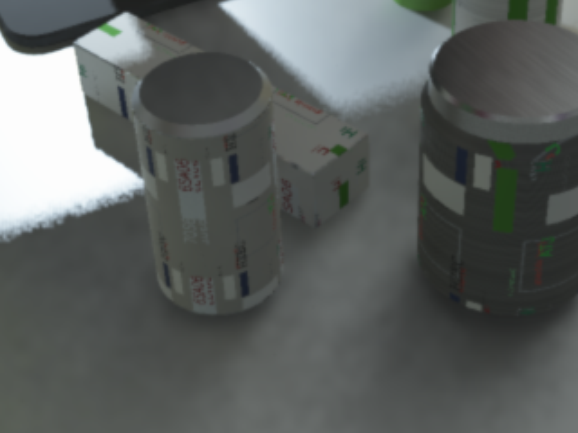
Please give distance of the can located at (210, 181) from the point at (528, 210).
around 5.7 in
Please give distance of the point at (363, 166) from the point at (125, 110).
around 6.3 in
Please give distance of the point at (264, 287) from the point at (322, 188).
around 2.7 in
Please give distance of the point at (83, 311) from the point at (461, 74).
around 9.0 in
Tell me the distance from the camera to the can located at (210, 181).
around 22.6 in
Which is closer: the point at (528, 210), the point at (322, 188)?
the point at (528, 210)
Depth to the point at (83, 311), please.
around 25.4 in
